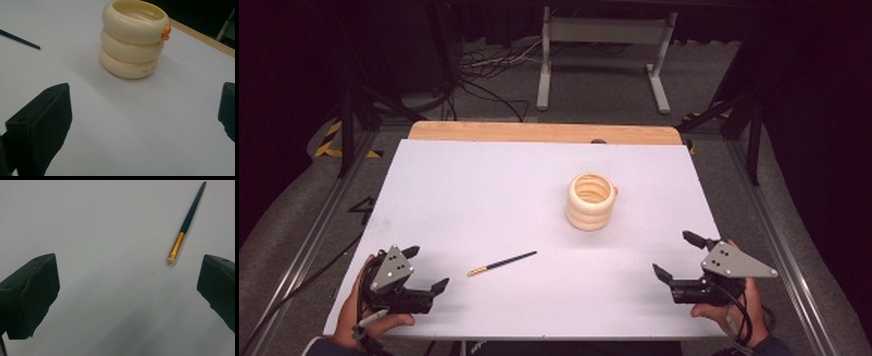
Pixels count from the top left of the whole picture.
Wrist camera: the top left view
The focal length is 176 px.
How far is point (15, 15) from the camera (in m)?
0.38
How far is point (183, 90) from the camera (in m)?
0.29
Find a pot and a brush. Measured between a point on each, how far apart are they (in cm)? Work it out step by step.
Pot: pixel (133, 38), depth ≈ 23.5 cm
Brush: pixel (6, 34), depth ≈ 31.3 cm
Difference in the image plane ≈ 22.7 cm
Depth difference = 31.3 - 23.5 = 7.8 cm
Total distance = √(difference in the image plane² + depth difference²) = √(22.7² + 7.8²) = 24.0 cm
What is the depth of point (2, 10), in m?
0.38
